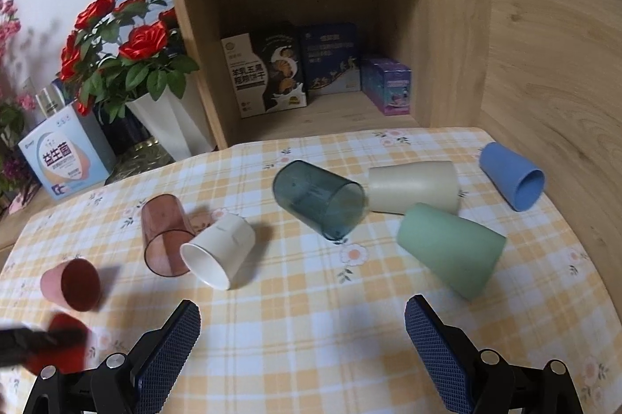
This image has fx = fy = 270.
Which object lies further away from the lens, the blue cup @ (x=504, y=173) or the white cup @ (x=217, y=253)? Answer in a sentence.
Between the blue cup @ (x=504, y=173) and the white cup @ (x=217, y=253), the more distant from the lens is the blue cup.
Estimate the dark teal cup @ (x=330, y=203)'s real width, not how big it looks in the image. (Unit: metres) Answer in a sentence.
The dark teal cup @ (x=330, y=203) measures 0.064 m across.
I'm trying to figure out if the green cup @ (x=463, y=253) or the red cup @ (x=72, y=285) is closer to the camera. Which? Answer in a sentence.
Of the green cup @ (x=463, y=253) and the red cup @ (x=72, y=285), the one in front from the camera's view is the green cup.
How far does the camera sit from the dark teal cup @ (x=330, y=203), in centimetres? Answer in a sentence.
The dark teal cup @ (x=330, y=203) appears at a camera distance of 27.1 cm.
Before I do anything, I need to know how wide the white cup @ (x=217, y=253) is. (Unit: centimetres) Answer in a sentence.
In reality, the white cup @ (x=217, y=253) is 5.5 cm wide.
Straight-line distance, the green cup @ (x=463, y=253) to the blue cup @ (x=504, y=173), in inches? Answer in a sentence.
From the green cup @ (x=463, y=253) to the blue cup @ (x=504, y=173) it is 7.5 in.
